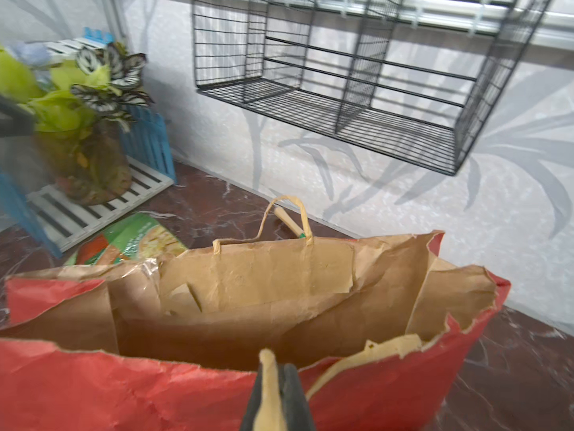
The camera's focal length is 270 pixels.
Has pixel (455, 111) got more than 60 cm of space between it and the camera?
No.

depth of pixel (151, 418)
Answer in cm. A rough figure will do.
12 cm.

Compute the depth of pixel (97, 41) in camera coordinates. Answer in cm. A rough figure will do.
55 cm.

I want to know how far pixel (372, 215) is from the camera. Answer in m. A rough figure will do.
0.59 m.

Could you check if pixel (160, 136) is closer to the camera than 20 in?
No.

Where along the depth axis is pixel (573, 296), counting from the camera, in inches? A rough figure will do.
19 in.

